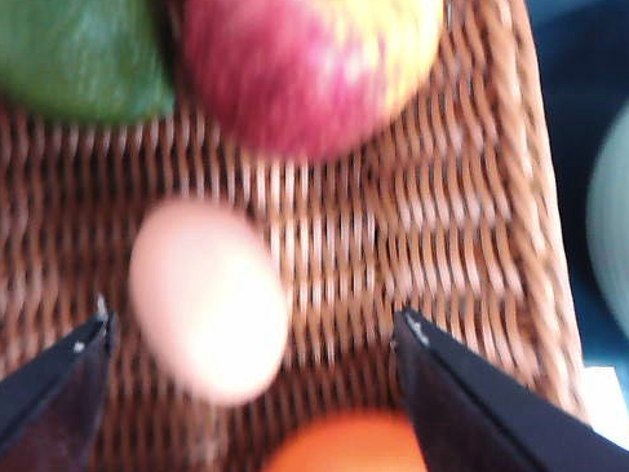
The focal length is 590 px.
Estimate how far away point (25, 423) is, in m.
0.09
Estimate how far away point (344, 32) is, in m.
0.14
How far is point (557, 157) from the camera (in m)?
0.24
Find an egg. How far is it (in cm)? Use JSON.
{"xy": [208, 300], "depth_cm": 15.8}
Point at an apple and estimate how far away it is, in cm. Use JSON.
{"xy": [314, 13], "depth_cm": 13.8}
